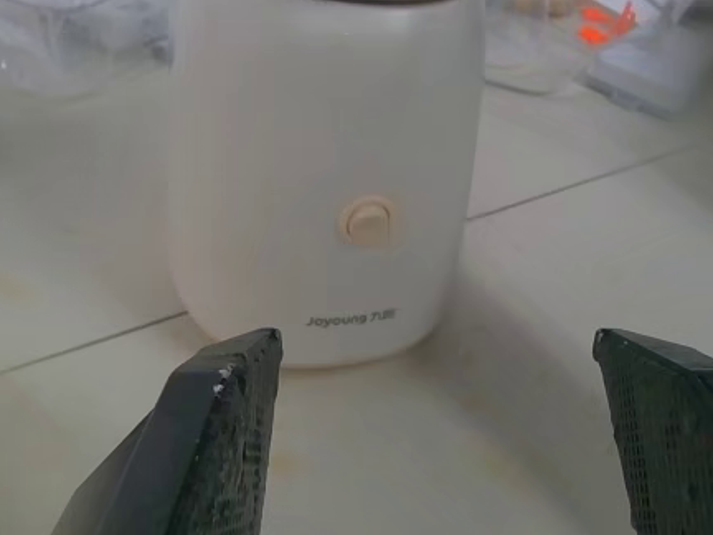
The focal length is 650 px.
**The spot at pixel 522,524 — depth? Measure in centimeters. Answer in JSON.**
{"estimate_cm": 22.3}

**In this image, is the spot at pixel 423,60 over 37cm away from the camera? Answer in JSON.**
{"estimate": false}

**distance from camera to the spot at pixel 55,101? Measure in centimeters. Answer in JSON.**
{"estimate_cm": 41.4}

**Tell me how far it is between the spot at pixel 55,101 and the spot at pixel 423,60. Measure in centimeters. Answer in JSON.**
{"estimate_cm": 27.9}

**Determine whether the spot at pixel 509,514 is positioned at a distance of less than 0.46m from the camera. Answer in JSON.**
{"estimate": true}

